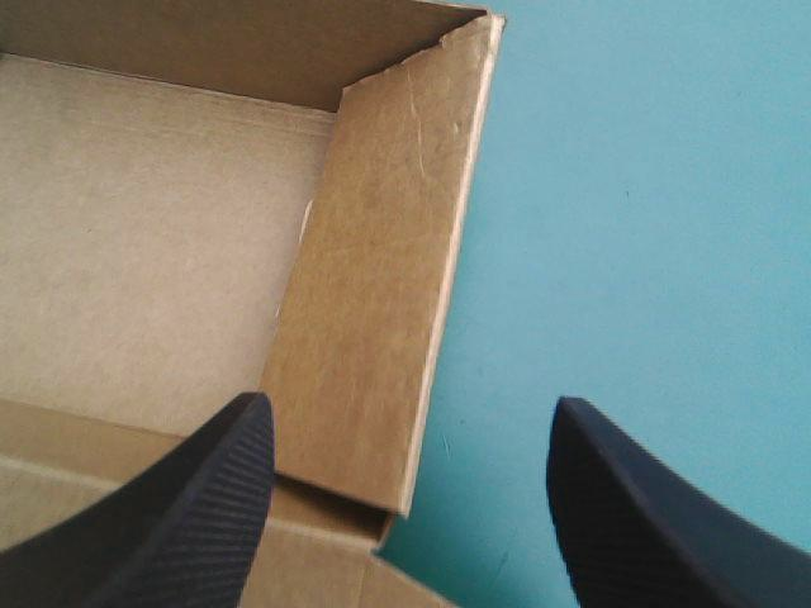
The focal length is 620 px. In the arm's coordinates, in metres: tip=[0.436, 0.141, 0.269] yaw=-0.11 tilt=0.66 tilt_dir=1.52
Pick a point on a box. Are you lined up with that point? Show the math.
Box: at (235, 177)
Going straight down, the gripper lands at: (417, 450)
Offset right in the picture ~ -0.096 m
Offset up in the picture ~ 0.134 m
Picture right, in the arm's axes = (cos(yaw), sin(yaw)) = (cos(-0.11), sin(-0.11)) = (0.994, -0.110)
Picture up, in the arm's axes = (-sin(yaw), cos(yaw)) = (0.110, 0.994)
Move = offset right * picture right + offset up * picture up = -0.096 * (0.994, -0.110) + 0.134 * (0.110, 0.994) = (-0.081, 0.144) m
Goal = tip + move = (0.436, 0.141) + (-0.081, 0.144) = (0.355, 0.285) m
Length of the move = sqrt((-0.081)**2 + 0.144**2) = 0.165 m
Lined up (within 0.02 m)? 0.165 >= 0.02, so no
